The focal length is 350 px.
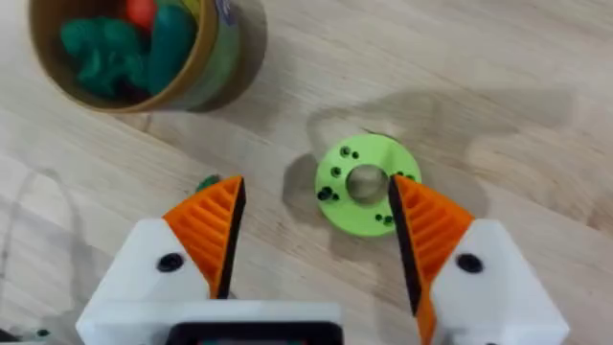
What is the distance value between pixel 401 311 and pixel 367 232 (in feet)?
0.284

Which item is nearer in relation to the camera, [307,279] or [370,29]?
[370,29]

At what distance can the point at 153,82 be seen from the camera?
256 mm

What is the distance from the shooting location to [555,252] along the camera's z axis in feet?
0.949

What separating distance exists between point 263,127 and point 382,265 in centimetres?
16.7

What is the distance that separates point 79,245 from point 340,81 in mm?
324

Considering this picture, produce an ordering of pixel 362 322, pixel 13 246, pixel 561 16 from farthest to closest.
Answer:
pixel 13 246 → pixel 362 322 → pixel 561 16

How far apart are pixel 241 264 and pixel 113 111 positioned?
18.0 centimetres

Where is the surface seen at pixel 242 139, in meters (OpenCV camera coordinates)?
(-0.064, -0.026, 0.331)

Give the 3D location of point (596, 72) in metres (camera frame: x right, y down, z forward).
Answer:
(0.222, -0.074, 0.272)

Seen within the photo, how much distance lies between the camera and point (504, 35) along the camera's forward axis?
11.11 inches

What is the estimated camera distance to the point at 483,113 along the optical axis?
29.0cm

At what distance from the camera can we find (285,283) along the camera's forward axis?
335 mm

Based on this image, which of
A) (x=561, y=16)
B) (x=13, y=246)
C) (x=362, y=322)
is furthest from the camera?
(x=13, y=246)

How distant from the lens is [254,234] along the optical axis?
1.105 ft

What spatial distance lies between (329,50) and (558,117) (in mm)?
194

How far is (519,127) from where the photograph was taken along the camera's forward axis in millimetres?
286

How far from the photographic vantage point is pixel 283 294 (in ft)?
1.104

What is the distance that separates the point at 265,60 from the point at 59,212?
0.277m

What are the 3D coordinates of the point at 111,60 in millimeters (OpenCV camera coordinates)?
(-149, -80, 262)

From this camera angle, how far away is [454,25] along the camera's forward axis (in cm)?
28.9

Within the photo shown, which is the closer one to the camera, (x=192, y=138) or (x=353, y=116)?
(x=353, y=116)
